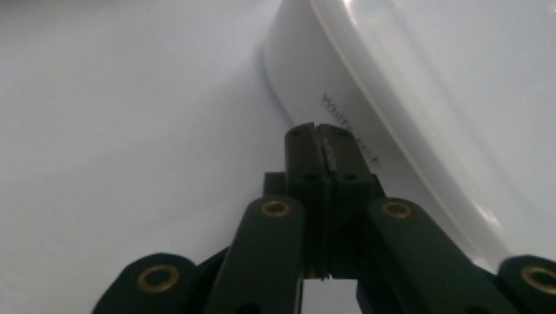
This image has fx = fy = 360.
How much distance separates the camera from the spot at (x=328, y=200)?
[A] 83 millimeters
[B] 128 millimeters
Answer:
A
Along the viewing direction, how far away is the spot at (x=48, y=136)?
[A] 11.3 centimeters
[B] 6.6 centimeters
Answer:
A
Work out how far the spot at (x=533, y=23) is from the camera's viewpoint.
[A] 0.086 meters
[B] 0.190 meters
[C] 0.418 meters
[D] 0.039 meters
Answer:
B
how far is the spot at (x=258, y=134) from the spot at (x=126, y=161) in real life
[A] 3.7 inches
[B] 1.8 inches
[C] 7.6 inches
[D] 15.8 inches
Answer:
B
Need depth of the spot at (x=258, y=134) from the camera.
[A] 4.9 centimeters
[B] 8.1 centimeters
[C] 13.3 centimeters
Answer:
C
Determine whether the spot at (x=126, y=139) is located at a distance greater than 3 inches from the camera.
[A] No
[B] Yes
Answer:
B
